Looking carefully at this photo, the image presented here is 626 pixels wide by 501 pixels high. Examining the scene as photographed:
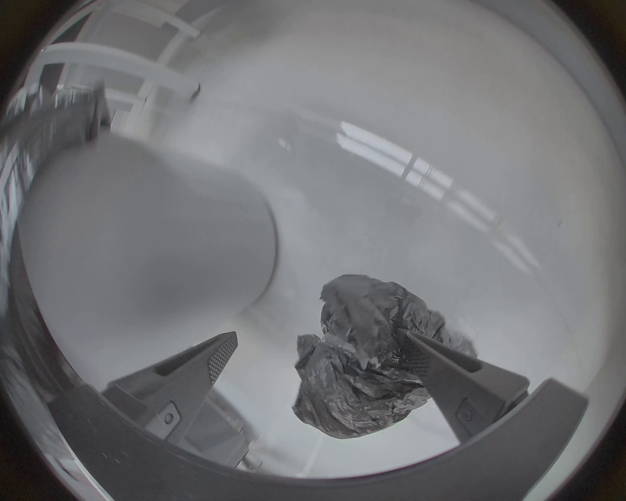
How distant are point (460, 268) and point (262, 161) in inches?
9.29

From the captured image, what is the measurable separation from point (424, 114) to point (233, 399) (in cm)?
58.8

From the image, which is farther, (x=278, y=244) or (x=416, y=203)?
(x=278, y=244)

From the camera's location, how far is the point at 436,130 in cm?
11.3

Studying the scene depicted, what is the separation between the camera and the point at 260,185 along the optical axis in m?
0.185

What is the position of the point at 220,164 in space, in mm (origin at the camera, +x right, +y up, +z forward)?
(-127, 118, 202)

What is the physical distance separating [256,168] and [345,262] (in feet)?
0.486

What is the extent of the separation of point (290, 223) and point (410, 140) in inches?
5.69

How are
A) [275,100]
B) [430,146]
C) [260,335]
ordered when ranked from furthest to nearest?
1. [260,335]
2. [275,100]
3. [430,146]

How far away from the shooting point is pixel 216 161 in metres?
0.204

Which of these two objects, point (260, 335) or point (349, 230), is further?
point (260, 335)

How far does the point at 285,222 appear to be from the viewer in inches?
7.20

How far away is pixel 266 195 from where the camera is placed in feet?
0.606

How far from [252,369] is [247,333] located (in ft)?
0.243

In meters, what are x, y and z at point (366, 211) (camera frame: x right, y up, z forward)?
(0.050, 0.036, 0.150)

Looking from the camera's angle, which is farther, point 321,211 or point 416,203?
point 321,211

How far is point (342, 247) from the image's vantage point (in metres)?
0.163

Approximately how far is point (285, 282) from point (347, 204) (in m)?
0.112

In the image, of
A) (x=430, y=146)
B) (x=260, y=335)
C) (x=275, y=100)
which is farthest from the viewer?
(x=260, y=335)

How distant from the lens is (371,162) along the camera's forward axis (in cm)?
14.1

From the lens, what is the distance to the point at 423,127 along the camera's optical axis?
0.117 m

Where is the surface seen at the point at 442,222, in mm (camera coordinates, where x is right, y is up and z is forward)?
(116, 24, 126)

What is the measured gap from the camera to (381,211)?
0.145 metres
